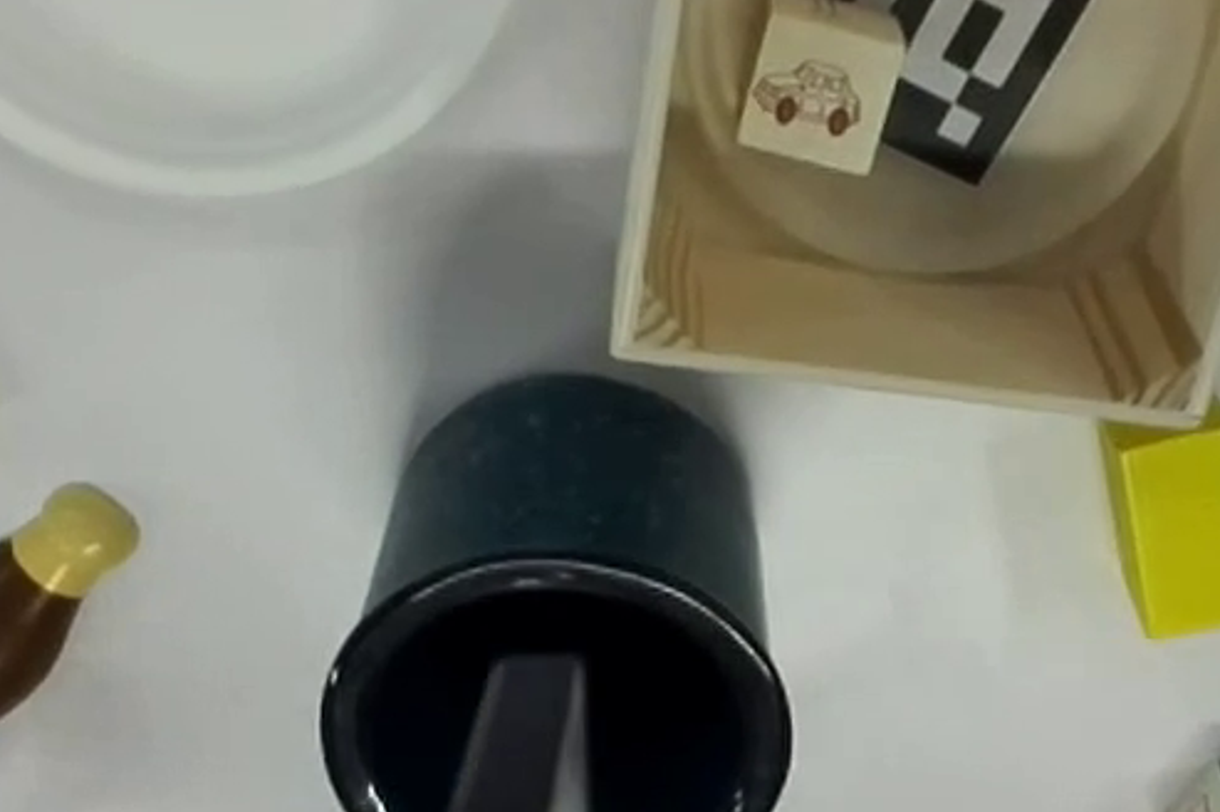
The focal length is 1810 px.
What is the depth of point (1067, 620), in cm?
50.5
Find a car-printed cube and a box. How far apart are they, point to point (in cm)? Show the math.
Car-printed cube: at (825, 80), depth ≈ 38.2 cm
Box: at (850, 295), depth ≈ 42.3 cm
Gap in the image plane ≈ 4.2 cm
Depth gap = 42.3 − 38.2 = 4.1 cm
Distance = √(gap in the image plane² + depth gap²) = √(4.2² + 4.1²) = 5.9 cm
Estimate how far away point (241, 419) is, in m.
0.463
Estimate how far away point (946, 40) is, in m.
0.406
